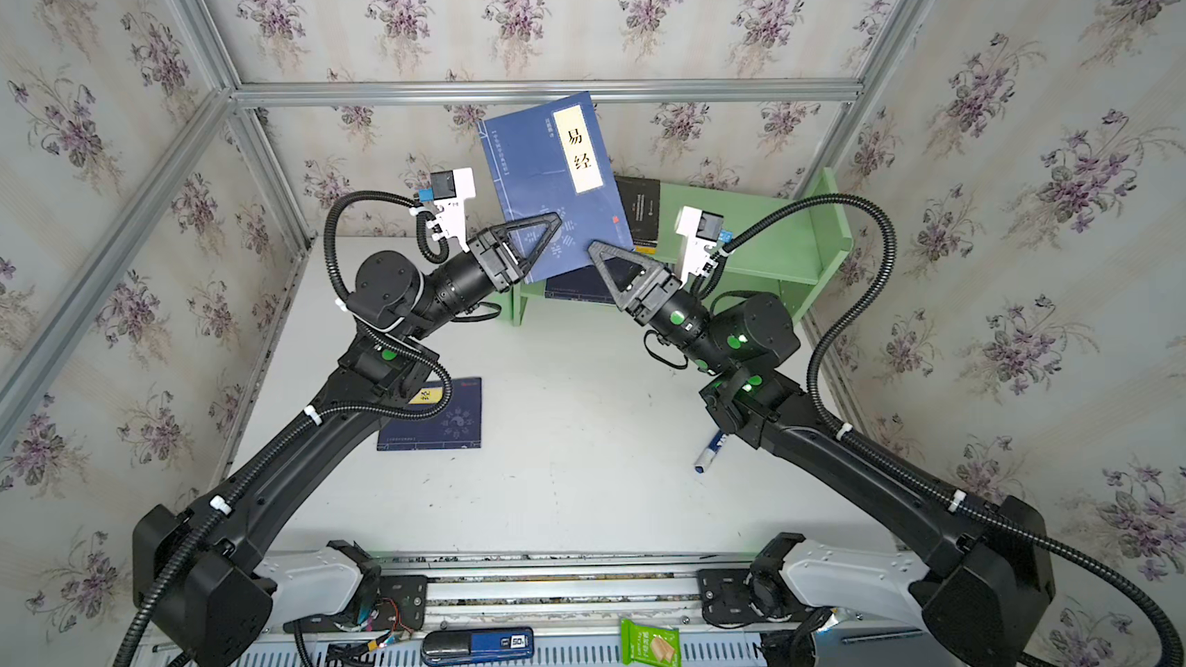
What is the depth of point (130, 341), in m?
0.741
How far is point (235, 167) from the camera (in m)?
1.020
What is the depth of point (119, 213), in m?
0.715
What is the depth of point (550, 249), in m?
0.568
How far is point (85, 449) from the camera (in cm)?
65.9
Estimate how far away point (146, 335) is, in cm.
77.3
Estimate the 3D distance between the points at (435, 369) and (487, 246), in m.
0.136
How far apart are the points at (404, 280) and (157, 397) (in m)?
0.596
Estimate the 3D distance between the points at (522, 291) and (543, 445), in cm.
28.4
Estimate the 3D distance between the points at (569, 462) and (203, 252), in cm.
75.0
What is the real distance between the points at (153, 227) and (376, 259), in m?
0.475
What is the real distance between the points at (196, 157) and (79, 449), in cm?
45.8
